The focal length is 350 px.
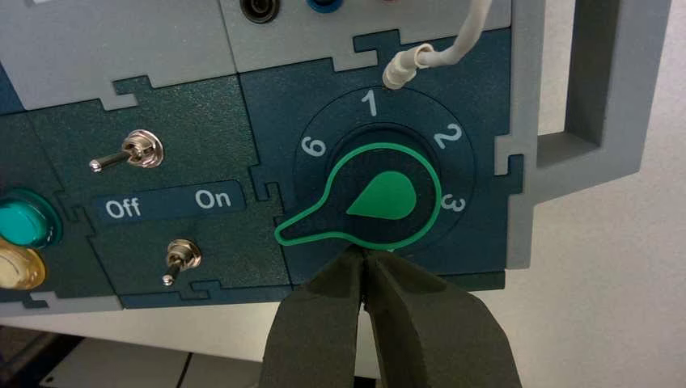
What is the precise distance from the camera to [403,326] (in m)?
0.082

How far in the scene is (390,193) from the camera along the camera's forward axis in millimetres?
122

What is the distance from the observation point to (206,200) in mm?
155

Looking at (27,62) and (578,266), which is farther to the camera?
(578,266)

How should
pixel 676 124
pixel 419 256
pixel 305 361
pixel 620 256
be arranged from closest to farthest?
pixel 305 361, pixel 419 256, pixel 676 124, pixel 620 256

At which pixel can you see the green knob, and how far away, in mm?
(387, 195), 122 mm

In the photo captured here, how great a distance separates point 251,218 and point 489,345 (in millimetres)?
113

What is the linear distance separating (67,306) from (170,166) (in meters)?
0.117

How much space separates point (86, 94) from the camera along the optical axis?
0.468 ft

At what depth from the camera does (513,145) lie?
13.1 centimetres

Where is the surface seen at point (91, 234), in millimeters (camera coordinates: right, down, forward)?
(-125, 21, 170)

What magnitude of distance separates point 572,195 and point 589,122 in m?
0.116

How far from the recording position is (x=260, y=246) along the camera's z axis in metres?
0.162

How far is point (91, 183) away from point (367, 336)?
0.806ft

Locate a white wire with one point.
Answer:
[455, 50]

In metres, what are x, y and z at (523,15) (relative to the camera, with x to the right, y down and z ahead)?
(0.061, -0.059, 0.115)

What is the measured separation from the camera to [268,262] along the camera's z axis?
165mm

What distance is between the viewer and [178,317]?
307 millimetres

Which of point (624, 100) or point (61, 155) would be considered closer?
point (624, 100)
